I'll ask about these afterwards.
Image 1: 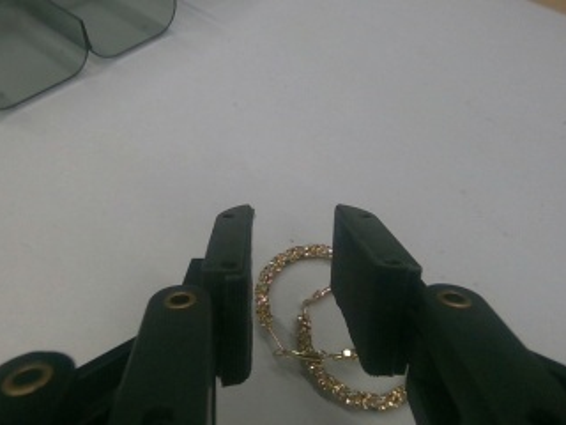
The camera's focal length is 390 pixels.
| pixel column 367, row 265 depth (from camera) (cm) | 7 |
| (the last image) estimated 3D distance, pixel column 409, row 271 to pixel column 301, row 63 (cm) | 18 |
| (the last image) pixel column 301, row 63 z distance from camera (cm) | 22 |
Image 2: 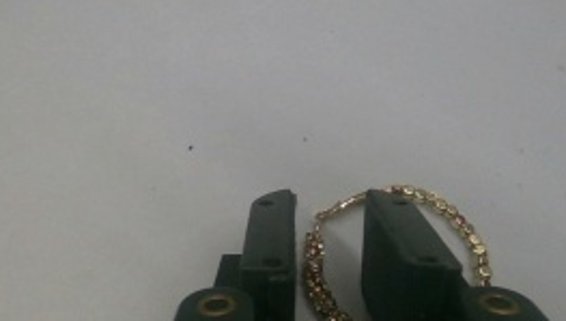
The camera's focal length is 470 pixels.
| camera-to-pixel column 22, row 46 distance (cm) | 15 |
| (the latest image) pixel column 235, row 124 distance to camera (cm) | 14 |
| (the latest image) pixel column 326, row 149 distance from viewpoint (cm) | 13 |
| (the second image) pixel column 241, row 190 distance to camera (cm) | 12 |
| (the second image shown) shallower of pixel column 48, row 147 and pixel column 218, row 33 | pixel column 48, row 147 |
